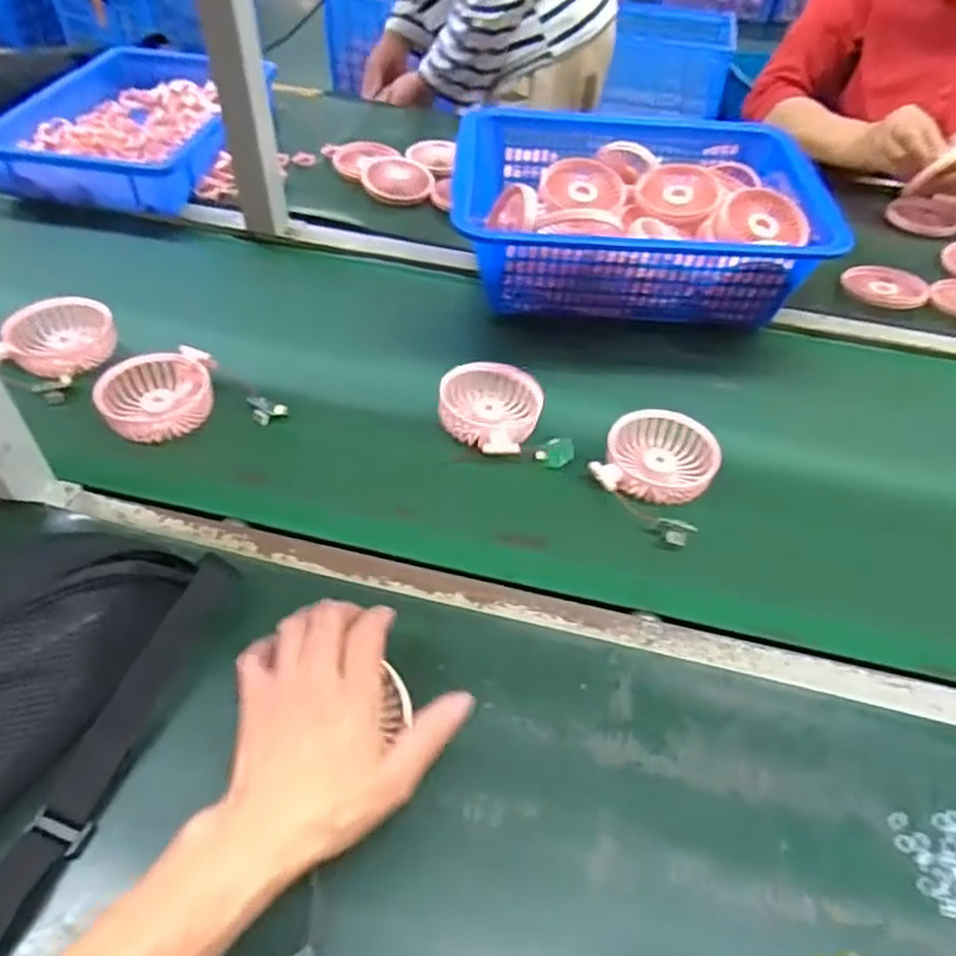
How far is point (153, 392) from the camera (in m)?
0.610
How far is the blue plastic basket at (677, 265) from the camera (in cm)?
79.7
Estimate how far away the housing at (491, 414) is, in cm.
61.2
